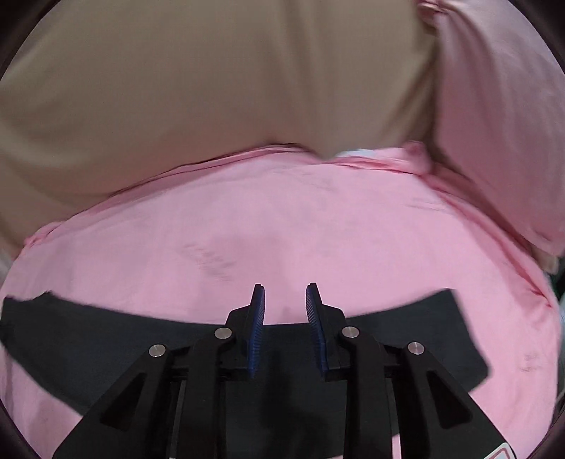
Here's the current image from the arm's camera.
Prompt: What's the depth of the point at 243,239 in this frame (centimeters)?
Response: I'd say 28.7 cm.

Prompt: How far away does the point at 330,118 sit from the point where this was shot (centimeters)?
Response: Its depth is about 34.5 cm.

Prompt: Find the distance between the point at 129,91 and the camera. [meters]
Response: About 0.238 m from the camera.

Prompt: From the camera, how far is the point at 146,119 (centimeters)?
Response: Its depth is about 29.5 cm.

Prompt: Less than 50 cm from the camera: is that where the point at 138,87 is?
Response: Yes

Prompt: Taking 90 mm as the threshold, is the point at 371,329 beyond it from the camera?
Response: Yes

